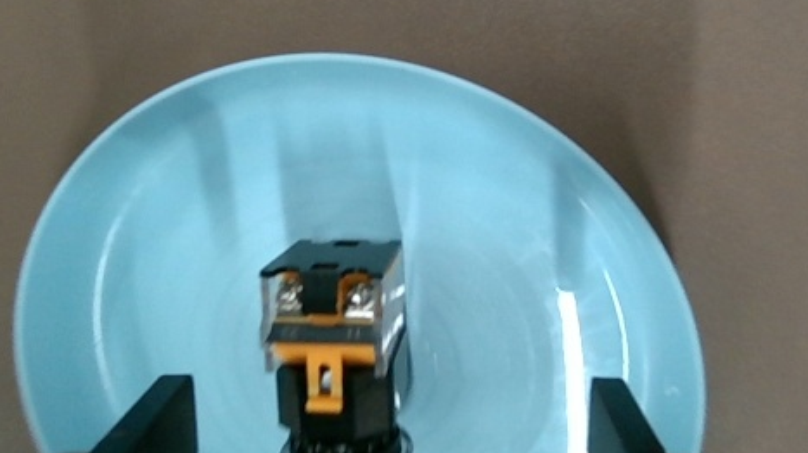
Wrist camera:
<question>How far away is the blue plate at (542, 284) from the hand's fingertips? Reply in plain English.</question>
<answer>Distance from the fingertips to the blue plate at (542, 284): 5.1 cm.</answer>
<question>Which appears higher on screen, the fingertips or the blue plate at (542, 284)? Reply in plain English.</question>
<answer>The blue plate at (542, 284) is higher in the picture.</answer>
